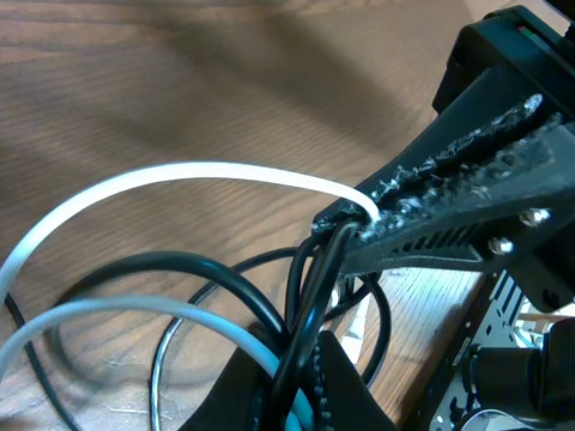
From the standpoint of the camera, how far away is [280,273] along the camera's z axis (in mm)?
313

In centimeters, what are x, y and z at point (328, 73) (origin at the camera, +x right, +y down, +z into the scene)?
(4.5, -15.3, 41.8)

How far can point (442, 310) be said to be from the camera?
1.435 ft

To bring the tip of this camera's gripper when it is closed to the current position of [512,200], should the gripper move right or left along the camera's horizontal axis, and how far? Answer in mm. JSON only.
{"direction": "right", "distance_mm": 62}

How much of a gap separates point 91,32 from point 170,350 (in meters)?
0.22

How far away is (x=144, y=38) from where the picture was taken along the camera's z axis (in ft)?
0.95

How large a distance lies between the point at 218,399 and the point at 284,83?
0.35 meters

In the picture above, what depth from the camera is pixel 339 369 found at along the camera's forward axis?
0.07 m

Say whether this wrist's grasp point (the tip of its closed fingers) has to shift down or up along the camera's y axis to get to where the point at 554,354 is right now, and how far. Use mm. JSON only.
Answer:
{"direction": "down", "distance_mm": 81}

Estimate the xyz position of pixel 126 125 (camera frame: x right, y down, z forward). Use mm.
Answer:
(-109, -61, 265)

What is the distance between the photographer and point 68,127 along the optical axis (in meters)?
0.24

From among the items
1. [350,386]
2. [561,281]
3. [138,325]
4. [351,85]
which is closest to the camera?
[350,386]

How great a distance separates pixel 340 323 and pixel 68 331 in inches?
8.16

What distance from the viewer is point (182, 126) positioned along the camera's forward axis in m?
0.29

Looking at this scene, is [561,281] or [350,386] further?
[561,281]

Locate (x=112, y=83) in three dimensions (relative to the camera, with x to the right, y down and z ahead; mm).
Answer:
(-120, -90, 266)

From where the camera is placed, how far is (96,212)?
9.40 inches

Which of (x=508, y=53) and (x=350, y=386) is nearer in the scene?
(x=350, y=386)

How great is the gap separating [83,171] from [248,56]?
0.18 meters

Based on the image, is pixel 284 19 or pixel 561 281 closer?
pixel 561 281

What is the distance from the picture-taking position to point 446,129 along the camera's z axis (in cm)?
12.1

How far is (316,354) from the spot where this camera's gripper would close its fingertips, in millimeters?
18

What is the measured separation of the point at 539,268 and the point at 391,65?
0.43 meters

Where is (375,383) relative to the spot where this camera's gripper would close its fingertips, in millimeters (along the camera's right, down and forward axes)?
(78, 117, 250)

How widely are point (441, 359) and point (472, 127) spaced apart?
1.166 ft

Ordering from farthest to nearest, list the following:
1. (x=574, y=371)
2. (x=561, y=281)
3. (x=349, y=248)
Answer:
(x=574, y=371), (x=561, y=281), (x=349, y=248)

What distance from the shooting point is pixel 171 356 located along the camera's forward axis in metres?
0.24
